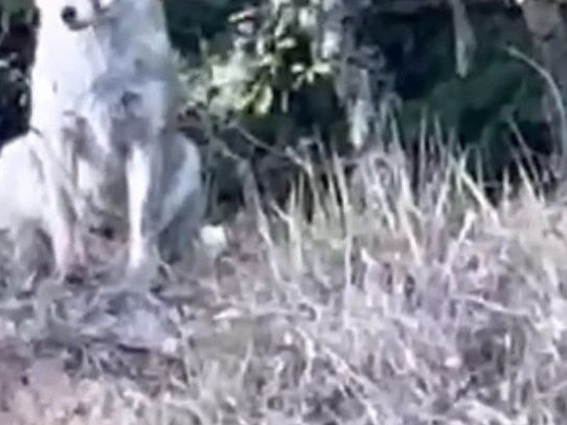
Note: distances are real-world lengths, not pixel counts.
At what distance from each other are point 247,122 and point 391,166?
1.49 metres

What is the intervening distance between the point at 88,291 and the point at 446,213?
0.95 m

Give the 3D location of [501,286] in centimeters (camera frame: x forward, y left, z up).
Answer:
(870, -53, -18)

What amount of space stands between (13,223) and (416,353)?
1419 mm

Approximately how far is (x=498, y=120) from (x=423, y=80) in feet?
1.14

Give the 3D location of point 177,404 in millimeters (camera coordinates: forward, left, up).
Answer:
(8343, 248, -448)

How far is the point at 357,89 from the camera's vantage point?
1073 centimetres

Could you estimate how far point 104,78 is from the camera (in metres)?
9.14

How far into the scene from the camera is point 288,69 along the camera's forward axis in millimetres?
11000

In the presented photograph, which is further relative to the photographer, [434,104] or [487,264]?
[434,104]

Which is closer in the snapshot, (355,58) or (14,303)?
(14,303)

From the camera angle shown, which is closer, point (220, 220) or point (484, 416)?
point (484, 416)

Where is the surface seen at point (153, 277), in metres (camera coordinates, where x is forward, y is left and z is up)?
(9.04, 0.33, -0.16)

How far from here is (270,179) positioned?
1087 cm

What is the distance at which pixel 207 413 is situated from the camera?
27.2 ft

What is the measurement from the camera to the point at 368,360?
27.6 feet

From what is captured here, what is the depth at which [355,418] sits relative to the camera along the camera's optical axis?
829 centimetres

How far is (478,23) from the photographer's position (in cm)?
1102

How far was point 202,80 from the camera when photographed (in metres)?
11.0

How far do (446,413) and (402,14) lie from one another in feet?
10.7

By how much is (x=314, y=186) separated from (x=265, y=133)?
1.21 meters
